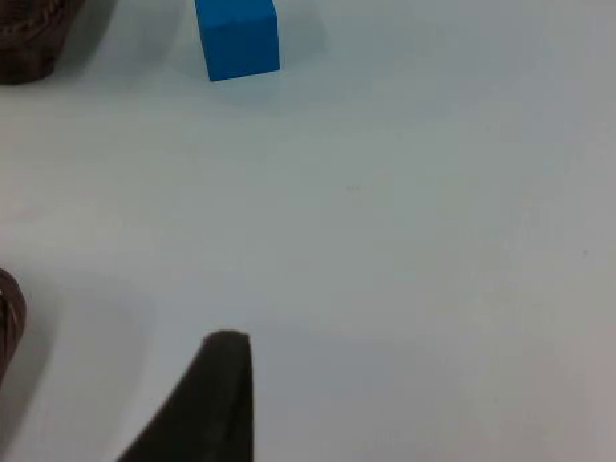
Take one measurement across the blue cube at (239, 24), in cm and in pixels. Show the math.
Real size: about 4.9 cm
Endpoints: (201, 31), (277, 19)
Apparent size = sqrt((277 - 201)^2 + (31 - 19)^2) = 77 px
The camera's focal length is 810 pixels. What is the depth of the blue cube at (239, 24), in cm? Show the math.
Distance = focal length * real size / apparent size = 810 * 4.9 / 77 = 51.5 cm
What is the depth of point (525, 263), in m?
0.448
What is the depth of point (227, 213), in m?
0.477
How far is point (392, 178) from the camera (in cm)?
49.0
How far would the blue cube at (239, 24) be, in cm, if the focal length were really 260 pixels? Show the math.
Distance = focal length * real size / apparent size = 260 * 4.9 / 77 = 16.5 cm
